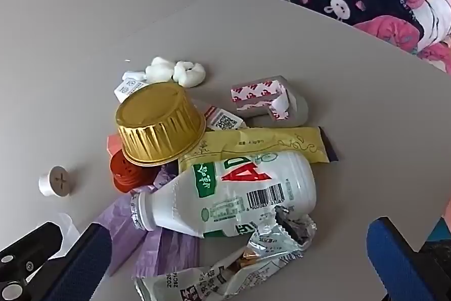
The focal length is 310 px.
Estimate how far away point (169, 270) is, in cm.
21.8
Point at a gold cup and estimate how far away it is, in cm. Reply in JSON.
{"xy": [160, 123], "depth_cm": 23.5}
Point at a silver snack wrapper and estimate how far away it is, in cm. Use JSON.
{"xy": [223, 272], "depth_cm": 20.6}
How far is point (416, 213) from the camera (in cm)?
22.4
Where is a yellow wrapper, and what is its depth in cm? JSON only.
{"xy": [264, 145], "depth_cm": 25.7}
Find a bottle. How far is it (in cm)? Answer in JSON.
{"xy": [233, 196], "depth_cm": 22.8}
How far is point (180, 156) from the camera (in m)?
0.25
